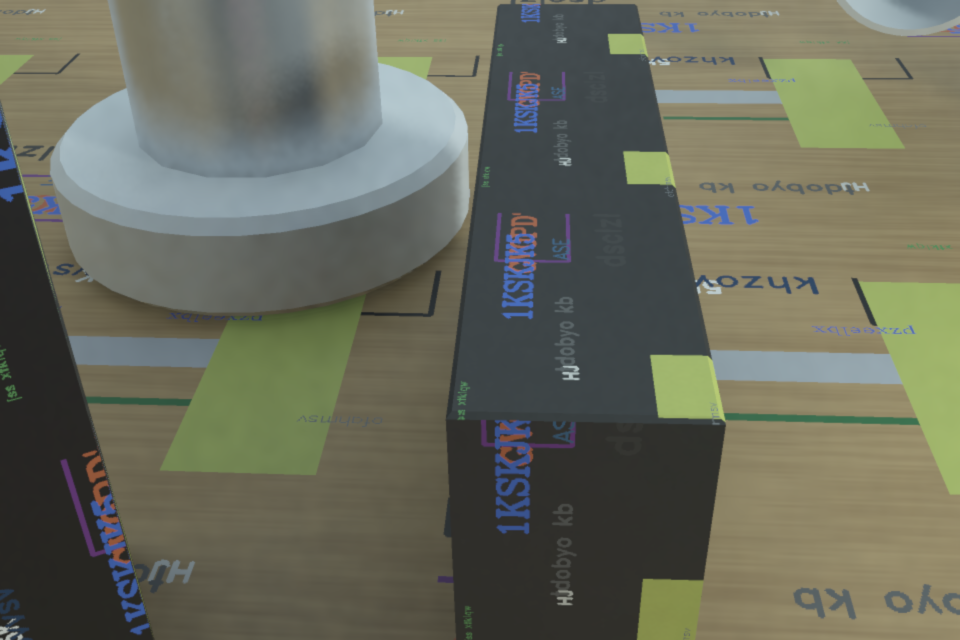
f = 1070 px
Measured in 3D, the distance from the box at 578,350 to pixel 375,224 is 18.1 cm.
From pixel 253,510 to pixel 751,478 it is 12.4 cm.
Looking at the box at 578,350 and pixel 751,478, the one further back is pixel 751,478.
